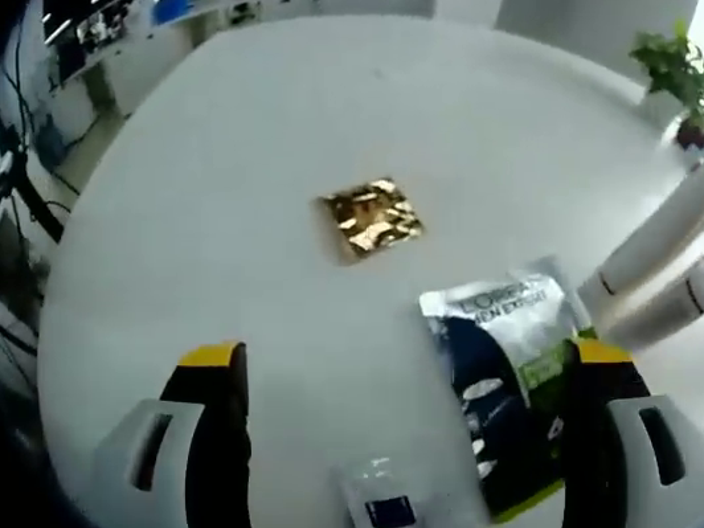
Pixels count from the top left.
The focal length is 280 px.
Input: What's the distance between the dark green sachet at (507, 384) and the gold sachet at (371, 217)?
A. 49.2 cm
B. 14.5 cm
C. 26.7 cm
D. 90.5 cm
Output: B
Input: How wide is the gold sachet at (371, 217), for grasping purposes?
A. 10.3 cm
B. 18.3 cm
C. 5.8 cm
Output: C
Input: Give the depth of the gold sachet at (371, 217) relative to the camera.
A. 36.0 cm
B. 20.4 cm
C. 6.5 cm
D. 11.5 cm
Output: B
